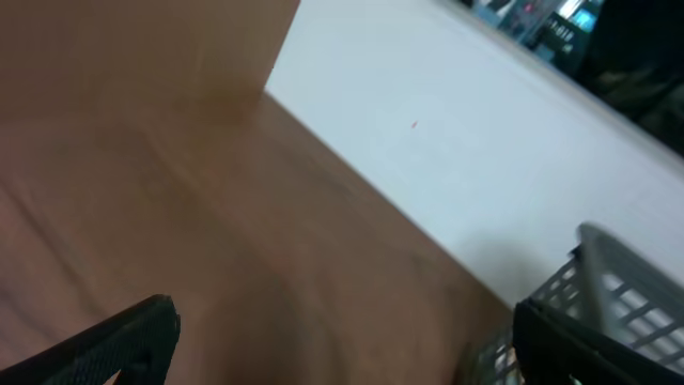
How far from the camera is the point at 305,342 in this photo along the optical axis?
1.452ft

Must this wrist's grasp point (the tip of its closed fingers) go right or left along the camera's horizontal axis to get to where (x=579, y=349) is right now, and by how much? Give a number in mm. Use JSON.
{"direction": "right", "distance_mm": 48}

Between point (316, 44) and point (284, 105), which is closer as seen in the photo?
point (316, 44)

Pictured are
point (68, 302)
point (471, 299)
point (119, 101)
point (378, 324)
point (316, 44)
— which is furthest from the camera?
point (316, 44)

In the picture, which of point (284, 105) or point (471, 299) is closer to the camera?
point (471, 299)

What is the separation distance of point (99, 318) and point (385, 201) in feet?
1.80

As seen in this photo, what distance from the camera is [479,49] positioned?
1.953 feet

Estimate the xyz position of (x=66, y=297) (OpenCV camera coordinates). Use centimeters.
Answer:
(-28.5, 10.7, 35.2)

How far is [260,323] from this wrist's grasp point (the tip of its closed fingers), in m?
0.38

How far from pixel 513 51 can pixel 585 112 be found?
0.15 meters

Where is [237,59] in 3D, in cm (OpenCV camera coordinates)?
(-21.8, -27.3, 70.7)

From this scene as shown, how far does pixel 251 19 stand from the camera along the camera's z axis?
661 mm

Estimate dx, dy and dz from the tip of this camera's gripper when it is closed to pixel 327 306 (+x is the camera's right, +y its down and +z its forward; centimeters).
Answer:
(-2.3, 12.9, 40.3)

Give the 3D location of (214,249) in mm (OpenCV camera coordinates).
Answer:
(-178, 78, 475)

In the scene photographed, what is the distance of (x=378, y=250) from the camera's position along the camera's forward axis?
638 millimetres

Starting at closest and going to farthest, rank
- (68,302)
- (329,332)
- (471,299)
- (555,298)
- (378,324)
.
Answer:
(68,302) → (555,298) → (329,332) → (378,324) → (471,299)

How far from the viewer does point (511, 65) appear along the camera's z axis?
580 mm

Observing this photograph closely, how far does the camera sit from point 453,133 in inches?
26.09

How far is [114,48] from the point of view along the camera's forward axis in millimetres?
500

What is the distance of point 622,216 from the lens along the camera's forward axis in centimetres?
56.9

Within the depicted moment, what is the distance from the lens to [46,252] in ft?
1.22

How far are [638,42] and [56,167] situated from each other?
2.742ft

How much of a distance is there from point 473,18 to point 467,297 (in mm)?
513

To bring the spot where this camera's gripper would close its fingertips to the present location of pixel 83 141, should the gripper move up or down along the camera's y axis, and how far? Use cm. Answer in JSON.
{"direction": "up", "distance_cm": 10.8}

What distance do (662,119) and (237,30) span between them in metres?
0.73

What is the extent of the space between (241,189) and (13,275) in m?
0.30

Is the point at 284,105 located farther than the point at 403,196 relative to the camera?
Yes
